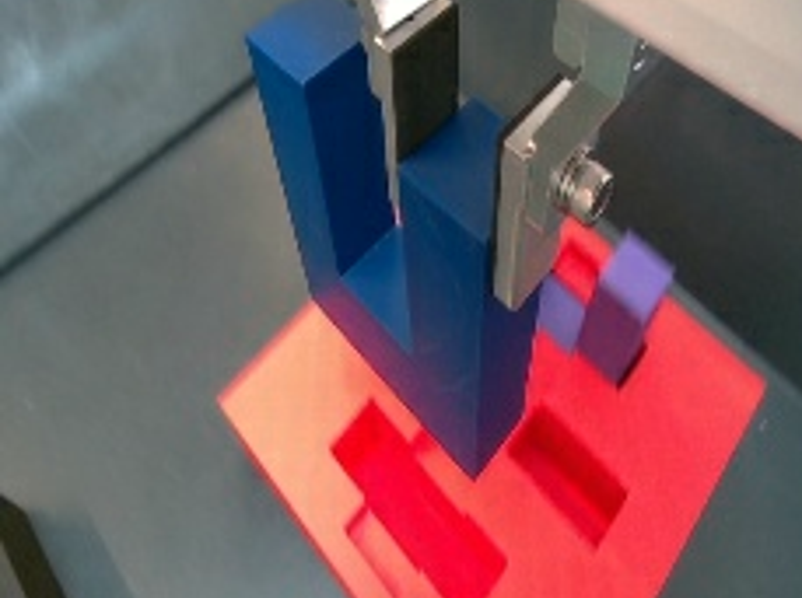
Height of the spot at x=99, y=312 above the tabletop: 0 mm
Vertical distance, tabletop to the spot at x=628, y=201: 25 mm
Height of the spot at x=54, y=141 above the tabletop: 33 mm
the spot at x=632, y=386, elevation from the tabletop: 53 mm
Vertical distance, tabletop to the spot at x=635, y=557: 54 mm
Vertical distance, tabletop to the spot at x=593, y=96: 261 mm
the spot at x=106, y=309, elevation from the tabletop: 0 mm
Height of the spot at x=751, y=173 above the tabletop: 92 mm
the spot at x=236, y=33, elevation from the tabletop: 25 mm
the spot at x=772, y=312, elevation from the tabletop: 32 mm
